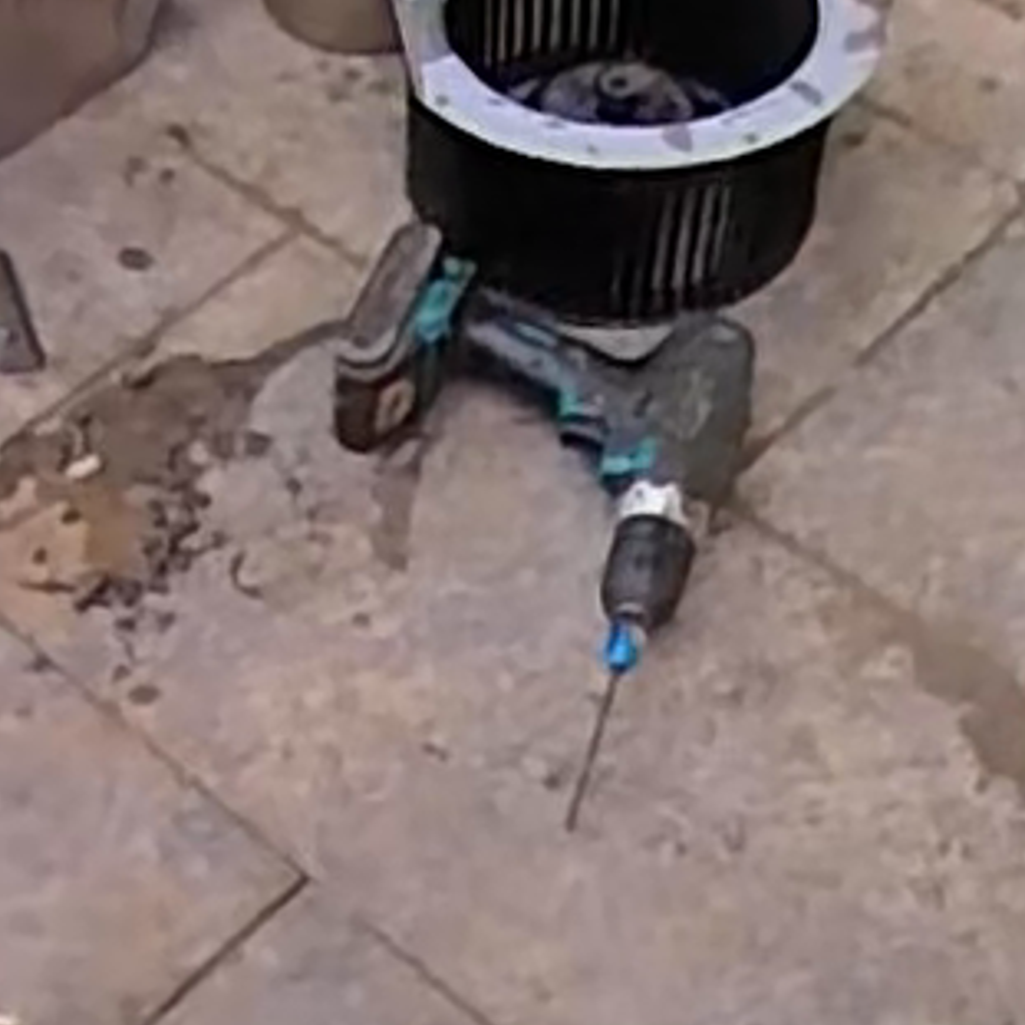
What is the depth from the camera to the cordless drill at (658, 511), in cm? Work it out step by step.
Edges: (754, 373), (566, 804)
True span across the line of sight ~ 23.0 cm
Span in the image = sqrt((754 - 566)**2 + (804 - 373)**2) = 470 px
Focal length ~ 2110 px
Distance from the camera = focal length * true span / span in the image = 2110 * 23.0 / 470 = 103.3 cm
